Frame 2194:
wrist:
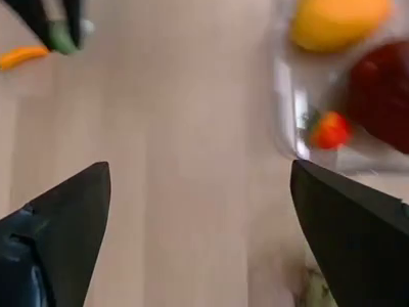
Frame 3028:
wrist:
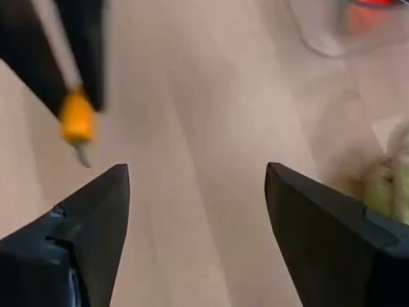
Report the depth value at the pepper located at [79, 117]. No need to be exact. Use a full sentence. The camera sees the pepper located at [79, 117] at a depth of 149 millimetres.
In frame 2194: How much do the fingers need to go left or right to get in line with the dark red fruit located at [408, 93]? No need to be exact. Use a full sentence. Taken left-right from the claw, the dark red fruit located at [408, 93] is located 152 millimetres to the right.
